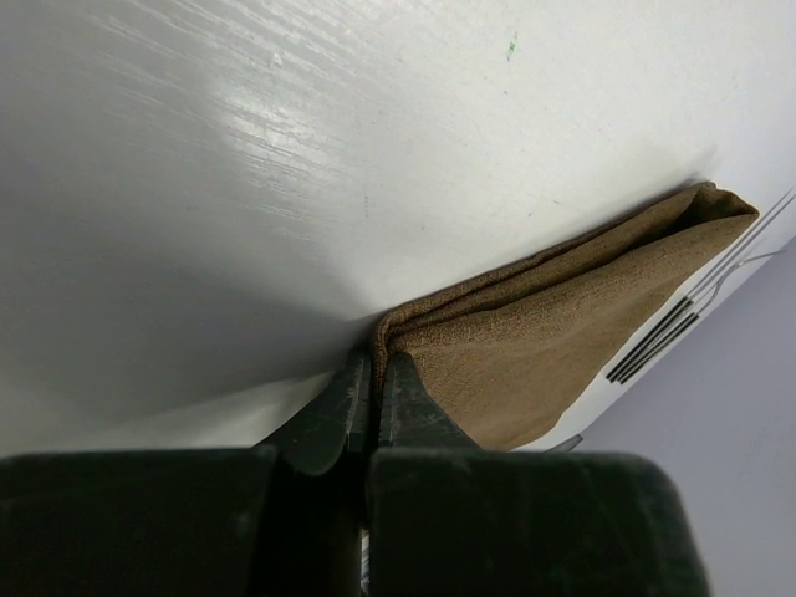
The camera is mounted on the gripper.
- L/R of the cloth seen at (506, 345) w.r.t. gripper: right
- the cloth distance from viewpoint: 173 mm
